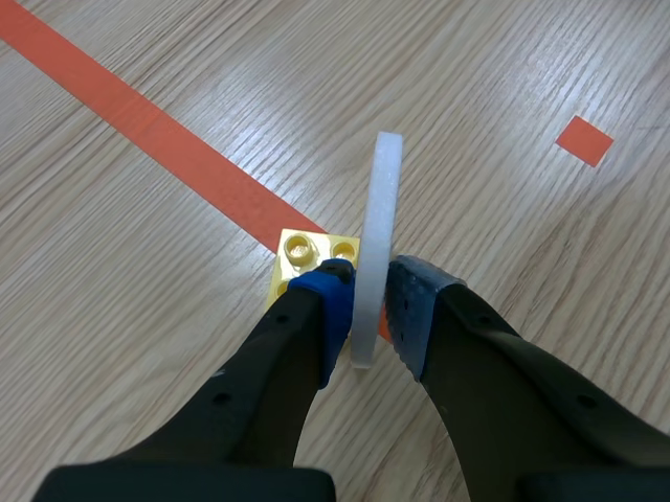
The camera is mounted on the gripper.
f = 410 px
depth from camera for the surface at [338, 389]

15.2 cm.

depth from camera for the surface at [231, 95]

19.1 cm.

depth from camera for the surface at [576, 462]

7.1 cm.

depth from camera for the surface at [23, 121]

18.7 cm.

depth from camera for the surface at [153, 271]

16.6 cm.

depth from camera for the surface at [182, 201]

17.5 cm.

